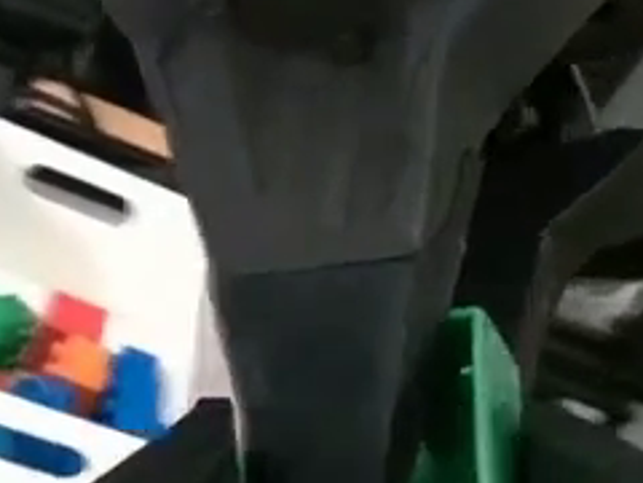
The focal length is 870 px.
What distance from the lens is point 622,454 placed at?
0.088 metres

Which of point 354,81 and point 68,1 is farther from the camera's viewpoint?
point 68,1

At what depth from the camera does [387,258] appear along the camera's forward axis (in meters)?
0.098

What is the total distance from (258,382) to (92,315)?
0.330 m

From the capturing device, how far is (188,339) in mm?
406

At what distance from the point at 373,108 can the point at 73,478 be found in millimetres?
237

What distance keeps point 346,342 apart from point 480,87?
0.106ft

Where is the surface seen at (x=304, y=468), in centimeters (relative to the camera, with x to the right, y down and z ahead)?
(-0.2, 2.6, 9.9)

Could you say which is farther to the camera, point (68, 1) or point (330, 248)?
point (68, 1)

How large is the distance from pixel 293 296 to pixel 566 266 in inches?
2.39

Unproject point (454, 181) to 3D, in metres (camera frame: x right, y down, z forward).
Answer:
(0.015, -0.007, 0.100)

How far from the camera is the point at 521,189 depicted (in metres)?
0.149

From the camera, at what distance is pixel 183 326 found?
425 millimetres

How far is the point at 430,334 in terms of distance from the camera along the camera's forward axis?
0.101 meters

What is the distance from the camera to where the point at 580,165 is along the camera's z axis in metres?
0.150

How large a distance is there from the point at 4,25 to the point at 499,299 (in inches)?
18.27

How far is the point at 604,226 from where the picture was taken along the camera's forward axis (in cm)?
14.8

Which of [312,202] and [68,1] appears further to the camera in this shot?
[68,1]

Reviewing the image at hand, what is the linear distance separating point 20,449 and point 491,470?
0.806 feet

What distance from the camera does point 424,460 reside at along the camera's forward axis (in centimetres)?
10.2

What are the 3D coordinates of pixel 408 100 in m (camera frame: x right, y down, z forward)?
(0.009, -0.015, 0.098)
